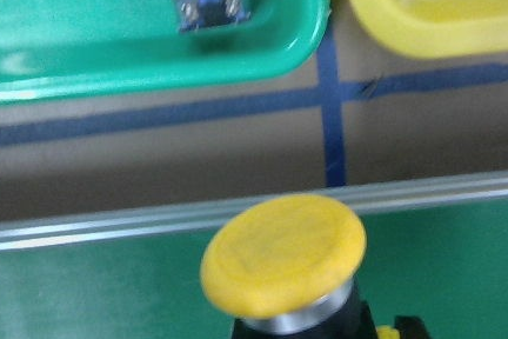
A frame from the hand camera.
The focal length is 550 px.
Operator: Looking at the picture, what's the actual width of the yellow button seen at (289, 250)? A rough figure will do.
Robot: Best guess: 5 cm.
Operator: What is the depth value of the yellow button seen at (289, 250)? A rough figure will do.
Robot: Roughly 14 cm from the viewpoint.
